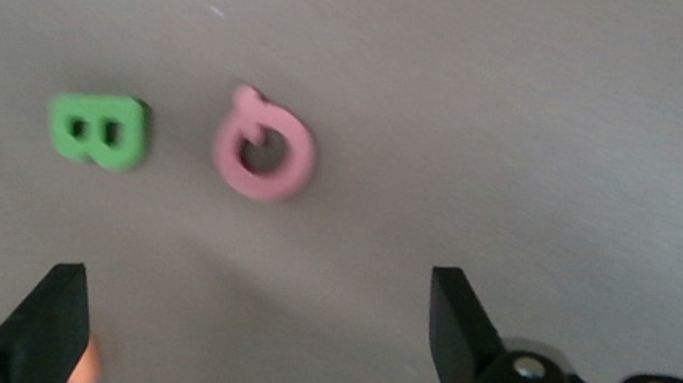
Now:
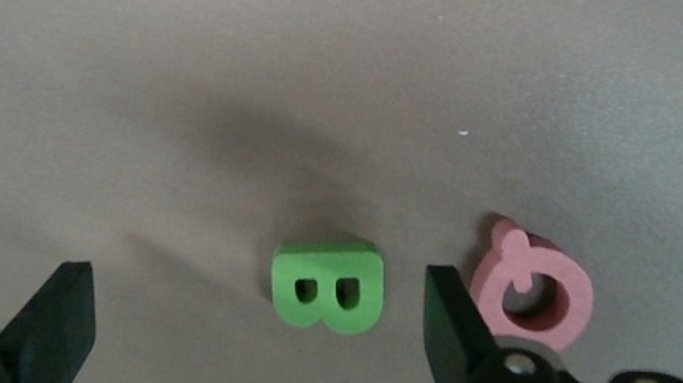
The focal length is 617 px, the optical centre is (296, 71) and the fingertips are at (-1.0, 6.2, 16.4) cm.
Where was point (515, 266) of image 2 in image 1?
[250, 121]
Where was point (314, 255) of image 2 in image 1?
[86, 98]
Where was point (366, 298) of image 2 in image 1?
[127, 140]
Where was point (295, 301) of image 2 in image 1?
[68, 136]
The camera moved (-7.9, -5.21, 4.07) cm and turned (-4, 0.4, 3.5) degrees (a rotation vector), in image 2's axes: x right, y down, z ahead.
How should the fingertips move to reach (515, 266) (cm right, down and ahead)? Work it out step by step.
In image 1: (250, 121)
Lens distortion: small
With the camera's turn undone = (250, 121) rotated by (4, -0.4, -3.5) degrees = (248, 81)
Parallax in x = 248 − 515 = -267 px
Pixels from centre = 248 − 296 = -48 px
Depth = (focal length × move right − pixels from centre × move ahead) ÷ parallax = (617 × (-7.9) − (-48) × 4.07) ÷ (-267) = (-4874.3 − (-195.36)) ÷ (-267) = -4678.94 ÷ (-267) = 17.5 cm
Right of the camera = (x − centre x) × depth ÷ focal length = (515 − 296) × 17.5 ÷ 617 = 6.2 cm
Down from the camera = (y − centre y) × depth ÷ focal length = (266 − 71) × 17.5 ÷ 617 = 5.5 cm
From the fingertips = (right, down, depth) − fingertips = (6.2, 5.5, 17.5) − (-1.0, 6.2, 16.4) = (7.2, -0.7, 1.1) cm
Would the fingertips close on that exact spot? no
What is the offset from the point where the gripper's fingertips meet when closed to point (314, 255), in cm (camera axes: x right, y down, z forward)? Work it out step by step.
In image 1: (86, 98)
Lens distortion: small
With the camera's turn undone = (86, 98) rotated by (4, -0.4, -3.5) degrees = (82, 68)
Parallax in x = 82 − 314 = -232 px
Pixels from centre = 82 − 296 = -214 px
Depth = (focal length × move right − pixels from centre × move ahead) ÷ parallax = (617 × (-7.9) − (-214) × 4.07) ÷ (-232) = (-4874.3 − (-870.98)) ÷ (-232) = -4003.32 ÷ (-232) = 17.3 cm
Right of the camera = (x − centre x) × depth ÷ focal length = (314 − 296) × 17.3 ÷ 617 = 0.5 cm
Down from the camera = (y − centre y) × depth ÷ focal length = (255 − 71) × 17.3 ÷ 617 = 5.2 cm
From the fingertips = (right, down, depth) − fingertips = (0.5, 5.2, 17.3) − (-1.0, 6.2, 16.4) = (1.5, -1.0, 0.9) cm
Would the fingertips close on that exact spot? maybe
